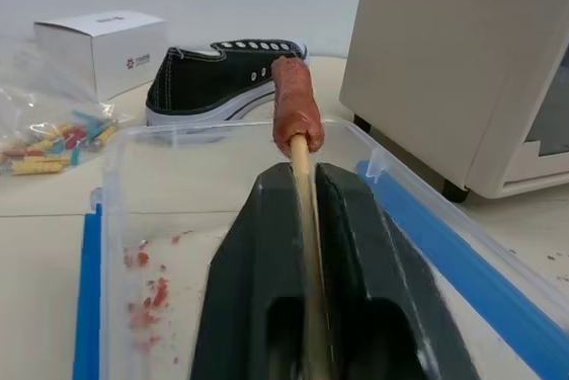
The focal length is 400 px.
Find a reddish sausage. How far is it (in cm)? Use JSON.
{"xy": [298, 116], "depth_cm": 11.7}
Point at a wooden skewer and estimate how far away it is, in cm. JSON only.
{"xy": [318, 364], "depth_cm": 6.5}
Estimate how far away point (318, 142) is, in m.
0.12
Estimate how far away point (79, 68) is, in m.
0.39
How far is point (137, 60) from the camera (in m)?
0.45
